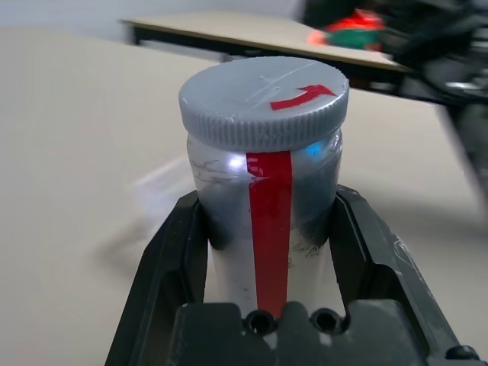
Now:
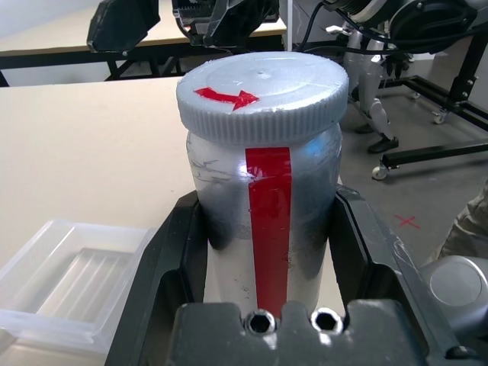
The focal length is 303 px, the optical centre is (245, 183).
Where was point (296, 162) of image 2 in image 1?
moved
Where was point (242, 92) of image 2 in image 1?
moved
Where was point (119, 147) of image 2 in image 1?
hidden
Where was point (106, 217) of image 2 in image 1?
hidden
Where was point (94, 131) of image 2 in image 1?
hidden
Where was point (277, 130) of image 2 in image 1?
moved
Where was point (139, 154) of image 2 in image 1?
hidden
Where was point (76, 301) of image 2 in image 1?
hidden
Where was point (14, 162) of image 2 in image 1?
[158, 107]
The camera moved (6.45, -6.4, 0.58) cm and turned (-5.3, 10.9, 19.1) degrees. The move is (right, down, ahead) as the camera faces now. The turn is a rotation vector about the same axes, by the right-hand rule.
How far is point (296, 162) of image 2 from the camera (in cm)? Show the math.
In image 1: it moved, so can't triangulate
Depth: about 8.2 cm
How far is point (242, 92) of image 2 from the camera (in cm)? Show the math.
In image 1: it moved, so can't triangulate
Depth: about 8.2 cm
